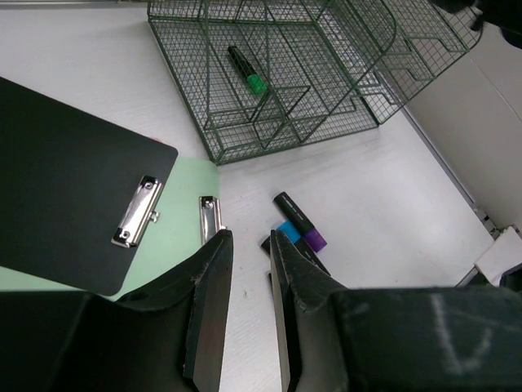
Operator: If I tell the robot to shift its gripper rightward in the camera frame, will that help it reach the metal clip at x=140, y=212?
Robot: no
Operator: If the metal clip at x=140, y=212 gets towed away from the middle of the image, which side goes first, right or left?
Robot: left
